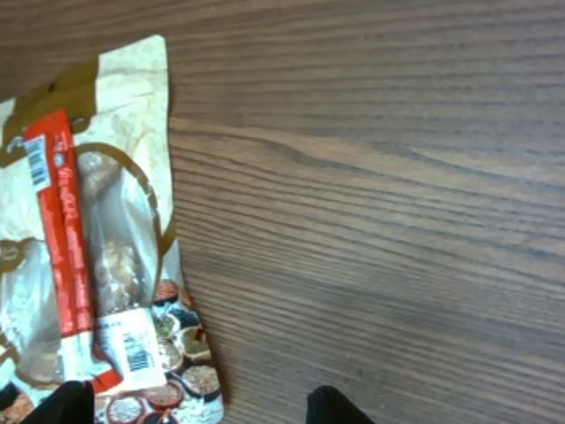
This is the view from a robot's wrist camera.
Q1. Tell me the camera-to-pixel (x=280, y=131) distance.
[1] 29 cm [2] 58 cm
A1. [1] 29 cm

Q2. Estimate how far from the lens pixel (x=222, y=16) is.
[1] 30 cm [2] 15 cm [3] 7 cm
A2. [1] 30 cm

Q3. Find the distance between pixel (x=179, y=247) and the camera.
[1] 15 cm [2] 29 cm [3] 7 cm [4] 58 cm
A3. [2] 29 cm

